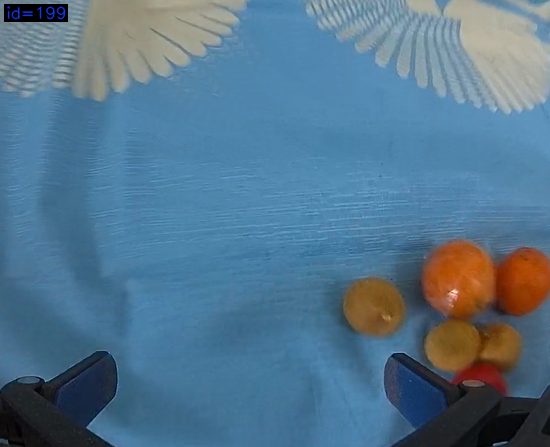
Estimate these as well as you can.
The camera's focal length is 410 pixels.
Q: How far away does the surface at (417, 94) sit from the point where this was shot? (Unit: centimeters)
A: 24.8 cm
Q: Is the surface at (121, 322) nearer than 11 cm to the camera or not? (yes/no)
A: no
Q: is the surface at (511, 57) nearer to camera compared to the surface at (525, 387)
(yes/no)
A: no
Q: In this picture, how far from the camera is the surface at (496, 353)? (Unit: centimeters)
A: 16.2 cm
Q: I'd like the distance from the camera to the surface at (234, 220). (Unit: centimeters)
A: 19.3 cm
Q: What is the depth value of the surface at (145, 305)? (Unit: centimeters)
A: 17.0 cm
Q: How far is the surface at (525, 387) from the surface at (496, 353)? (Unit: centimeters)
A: 3.9 cm
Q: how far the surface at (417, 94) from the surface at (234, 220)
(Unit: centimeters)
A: 15.0 cm
